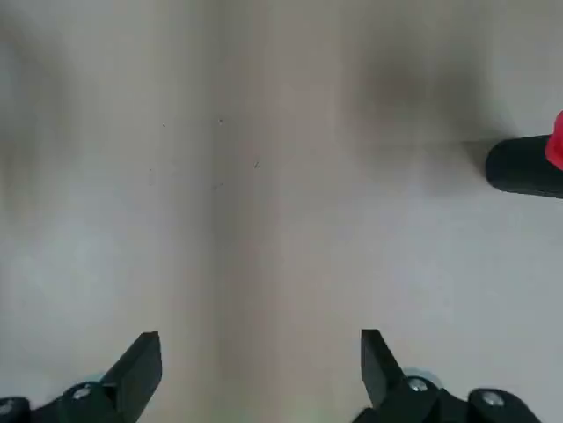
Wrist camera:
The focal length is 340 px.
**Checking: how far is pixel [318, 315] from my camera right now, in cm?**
about 65.1 cm

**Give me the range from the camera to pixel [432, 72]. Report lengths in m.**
about 0.584 m

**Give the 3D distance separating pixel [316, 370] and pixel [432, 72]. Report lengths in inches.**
about 23.2 in

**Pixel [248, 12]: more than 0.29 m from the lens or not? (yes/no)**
yes

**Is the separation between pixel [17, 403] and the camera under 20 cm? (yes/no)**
yes

